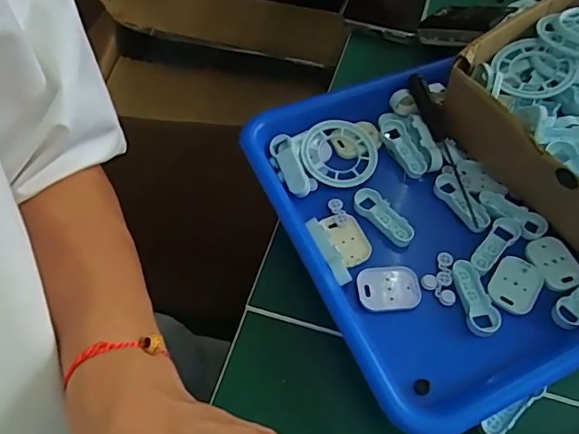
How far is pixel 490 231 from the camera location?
1.162ft

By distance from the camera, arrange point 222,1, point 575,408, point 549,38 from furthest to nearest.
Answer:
point 222,1 → point 549,38 → point 575,408

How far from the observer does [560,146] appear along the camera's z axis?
0.324 meters

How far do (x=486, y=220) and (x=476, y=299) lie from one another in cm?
5.9

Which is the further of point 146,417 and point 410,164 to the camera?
point 410,164

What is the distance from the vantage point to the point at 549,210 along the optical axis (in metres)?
0.346

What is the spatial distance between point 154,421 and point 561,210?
278mm

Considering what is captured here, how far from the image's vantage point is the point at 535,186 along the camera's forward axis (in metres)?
0.344

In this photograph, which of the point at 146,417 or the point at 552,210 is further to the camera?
the point at 552,210

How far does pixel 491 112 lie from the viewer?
0.342 meters

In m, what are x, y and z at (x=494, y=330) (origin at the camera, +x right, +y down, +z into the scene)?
(0.127, 0.070, 0.318)

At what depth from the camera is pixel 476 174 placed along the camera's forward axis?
15.31 inches

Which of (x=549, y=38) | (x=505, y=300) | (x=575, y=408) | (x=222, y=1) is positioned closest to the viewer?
(x=575, y=408)

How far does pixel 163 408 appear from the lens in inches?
8.68

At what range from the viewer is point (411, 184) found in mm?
391

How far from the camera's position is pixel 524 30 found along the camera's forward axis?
0.376 metres

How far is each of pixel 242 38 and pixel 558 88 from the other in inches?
22.77

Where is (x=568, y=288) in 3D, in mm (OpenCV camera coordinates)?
(181, 47, 333)

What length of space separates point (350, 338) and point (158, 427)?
0.404 ft

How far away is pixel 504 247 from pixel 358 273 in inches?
4.08

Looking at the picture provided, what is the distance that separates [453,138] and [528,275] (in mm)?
119

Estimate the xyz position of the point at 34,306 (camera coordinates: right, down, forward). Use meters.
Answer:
(-0.115, 0.040, 0.239)

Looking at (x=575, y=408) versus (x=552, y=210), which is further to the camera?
(x=552, y=210)
